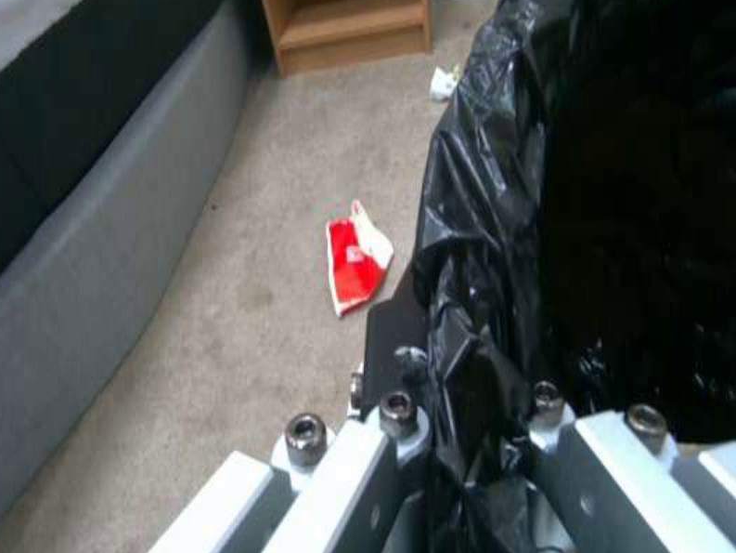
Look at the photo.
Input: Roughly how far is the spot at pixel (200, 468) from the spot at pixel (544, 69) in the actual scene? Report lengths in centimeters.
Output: 53.0
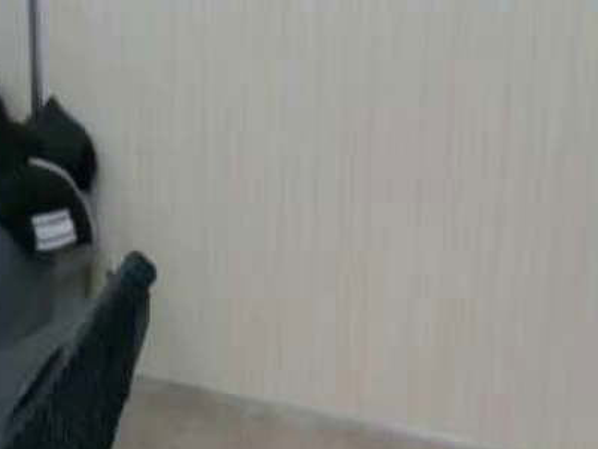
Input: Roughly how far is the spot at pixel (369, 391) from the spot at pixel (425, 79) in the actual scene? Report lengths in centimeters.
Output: 42.6
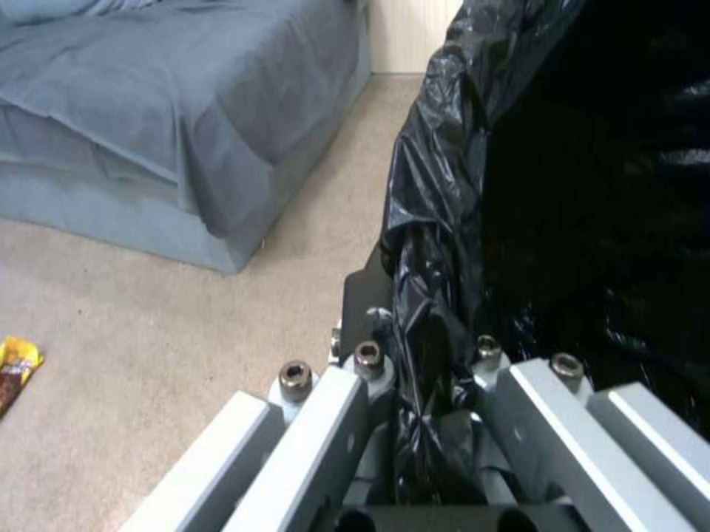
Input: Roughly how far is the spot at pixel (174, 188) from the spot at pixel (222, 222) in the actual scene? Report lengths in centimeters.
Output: 10.9
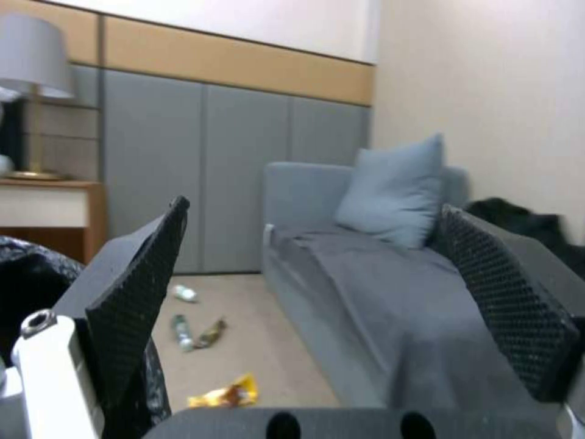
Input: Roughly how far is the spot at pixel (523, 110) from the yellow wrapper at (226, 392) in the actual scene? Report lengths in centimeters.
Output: 124.5
